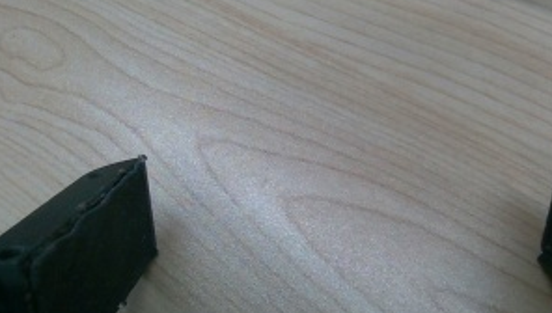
Compared with the spot at pixel 84,287, is the spot at pixel 157,79 closer to the camera? True or false? False.
How far into the scene is the spot at pixel 194,68, counting from the camera? The spot at pixel 194,68 sits about 12.3 centimetres away.
How far is the spot at pixel 429,230 from where the picture was taken? Roughly 9.5 centimetres.
Let me know the depth of the spot at pixel 310,12. Depth: 12.9 centimetres.
